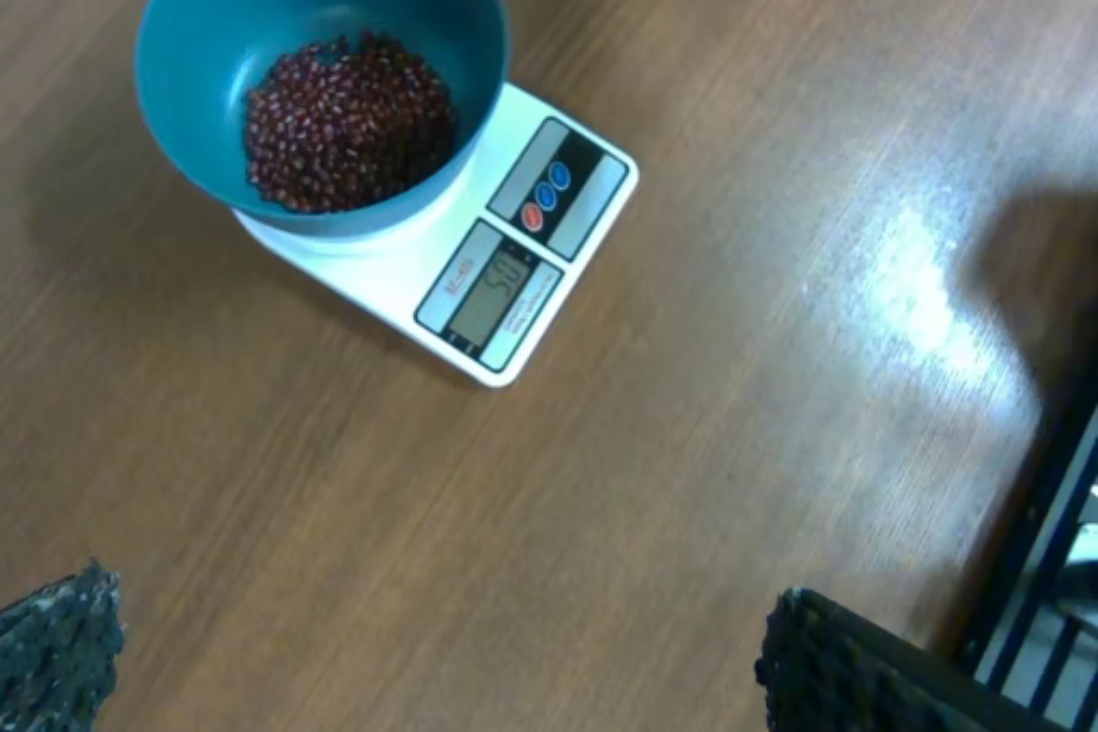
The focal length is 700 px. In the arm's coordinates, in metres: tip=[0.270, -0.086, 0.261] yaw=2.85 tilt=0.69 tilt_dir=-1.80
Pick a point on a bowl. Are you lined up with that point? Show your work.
Bowl: pixel (194, 82)
Going straight down, the gripper lands at: (477, 563)
Gap right in the picture ~ -0.139 m
Gap up in the picture ~ 0.232 m
Picture right, in the arm's axes = (cos(yaw), sin(yaw)) = (cos(2.85), sin(2.85)) = (-0.958, 0.287)
Picture up, in the arm's axes = (-sin(yaw), cos(yaw)) = (-0.287, -0.958)
Move = gap right * picture right + gap up * picture up = -0.139 * (-0.958, 0.287) + 0.232 * (-0.287, -0.958) = (0.067, -0.262) m
Goal = tip + move = (0.270, -0.086) + (0.067, -0.262) = (0.337, -0.348) m
Length of the move = sqrt(0.067**2 + (-0.262)**2) = 0.270 m
Lined up (within 0.02 m)? 0.270 >= 0.02, so no
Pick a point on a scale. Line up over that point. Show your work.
Scale: pixel (522, 233)
Going straight down, the gripper lands at: (477, 563)
Gap right in the picture ~ 0.025 m
Gap up in the picture ~ 0.175 m
Picture right, in the arm's axes = (cos(yaw), sin(yaw)) = (cos(2.85), sin(2.85)) = (-0.958, 0.287)
Picture up, in the arm's axes = (-sin(yaw), cos(yaw)) = (-0.287, -0.958)
Move = gap right * picture right + gap up * picture up = 0.025 * (-0.958, 0.287) + 0.175 * (-0.287, -0.958) = (-0.074, -0.160) m
Goal = tip + move = (0.270, -0.086) + (-0.074, -0.160) = (0.196, -0.246) m
Length of the move = sqrt((-0.074)**2 + (-0.160)**2) = 0.176 m
Lined up to begin with (within 0.02 m)? 0.176 >= 0.02, so no
